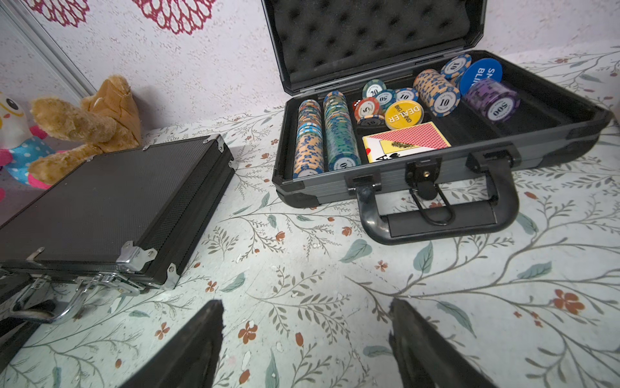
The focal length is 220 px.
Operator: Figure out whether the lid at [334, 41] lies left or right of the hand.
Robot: right
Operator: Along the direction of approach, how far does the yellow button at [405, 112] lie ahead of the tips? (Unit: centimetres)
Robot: 26
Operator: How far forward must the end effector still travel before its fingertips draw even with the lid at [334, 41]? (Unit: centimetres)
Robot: 37
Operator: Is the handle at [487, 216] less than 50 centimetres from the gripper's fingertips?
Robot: yes
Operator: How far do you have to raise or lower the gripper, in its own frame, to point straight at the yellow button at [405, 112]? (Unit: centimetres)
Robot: up 4
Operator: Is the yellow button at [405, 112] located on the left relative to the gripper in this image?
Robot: no
